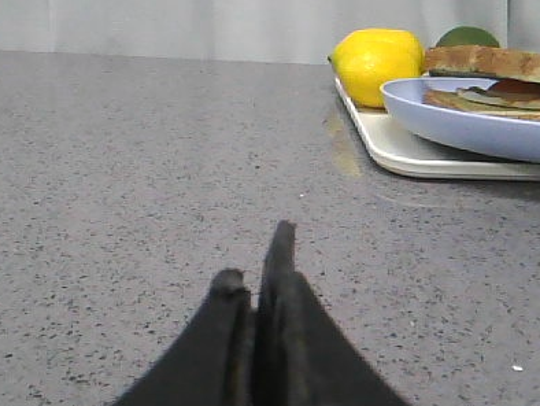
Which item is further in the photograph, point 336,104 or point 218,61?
point 218,61

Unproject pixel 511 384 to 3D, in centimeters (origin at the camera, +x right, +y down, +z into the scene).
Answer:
(9.2, 6.8, 26.1)

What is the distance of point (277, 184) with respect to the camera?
1.411ft

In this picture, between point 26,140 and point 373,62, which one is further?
point 373,62

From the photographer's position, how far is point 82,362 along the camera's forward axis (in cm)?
26.1

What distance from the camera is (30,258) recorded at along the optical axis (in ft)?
1.09

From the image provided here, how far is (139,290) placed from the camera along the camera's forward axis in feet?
1.02

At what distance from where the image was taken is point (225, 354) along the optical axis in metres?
0.09

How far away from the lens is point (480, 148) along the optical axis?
42.9 centimetres

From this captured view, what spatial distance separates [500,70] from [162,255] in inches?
10.55

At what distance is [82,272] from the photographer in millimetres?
322

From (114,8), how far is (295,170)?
39.5 centimetres

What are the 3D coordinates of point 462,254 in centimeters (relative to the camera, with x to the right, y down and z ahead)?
(10.1, 2.7, 35.6)

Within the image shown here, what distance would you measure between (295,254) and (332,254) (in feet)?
0.06

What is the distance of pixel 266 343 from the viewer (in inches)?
4.08

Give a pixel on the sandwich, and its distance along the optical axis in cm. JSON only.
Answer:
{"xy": [533, 88], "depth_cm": 48.9}

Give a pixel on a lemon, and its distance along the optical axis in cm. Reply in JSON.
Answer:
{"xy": [376, 66], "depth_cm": 57.0}

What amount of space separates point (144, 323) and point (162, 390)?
0.715 feet

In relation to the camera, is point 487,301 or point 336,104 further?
point 336,104
